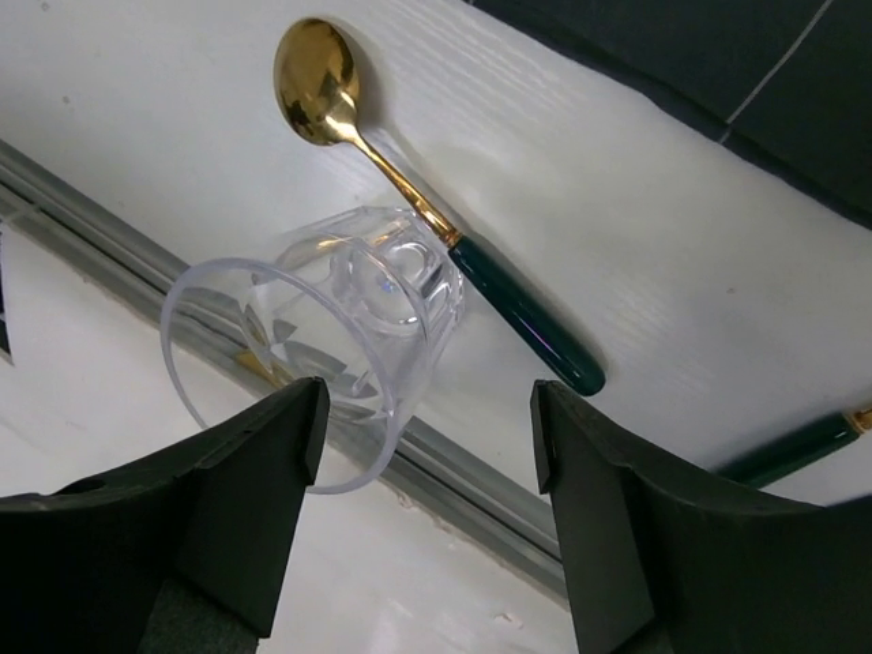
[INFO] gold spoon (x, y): (436, 232)
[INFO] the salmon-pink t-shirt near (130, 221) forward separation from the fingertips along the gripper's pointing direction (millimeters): Can't see any salmon-pink t-shirt
